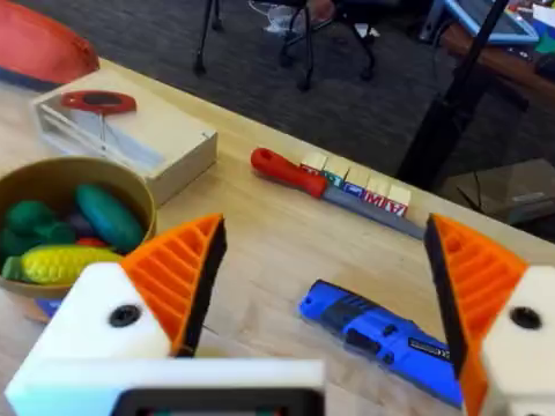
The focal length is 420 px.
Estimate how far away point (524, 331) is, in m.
0.112
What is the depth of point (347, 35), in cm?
284.8
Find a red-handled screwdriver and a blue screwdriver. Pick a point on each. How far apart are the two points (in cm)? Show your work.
Red-handled screwdriver: pixel (289, 172), depth ~ 54.5 cm
Blue screwdriver: pixel (386, 336), depth ~ 40.8 cm
Difference in the image plane ~ 19.7 cm
Depth difference = 54.5 - 40.8 = 13.7 cm
Distance = sqrt(difference in the image plane**2 + depth difference**2) = sqrt(19.7**2 + 13.7**2) = 24.0 cm
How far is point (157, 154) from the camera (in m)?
0.480
